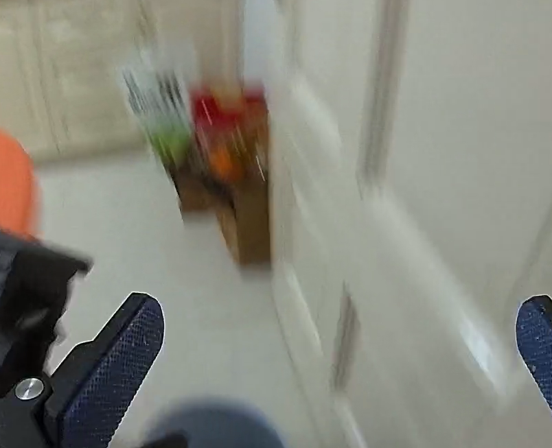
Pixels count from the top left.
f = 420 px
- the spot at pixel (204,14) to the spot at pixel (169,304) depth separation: 293 mm
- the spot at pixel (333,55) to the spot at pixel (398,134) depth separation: 108 mm
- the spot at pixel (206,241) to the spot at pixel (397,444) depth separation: 901 mm
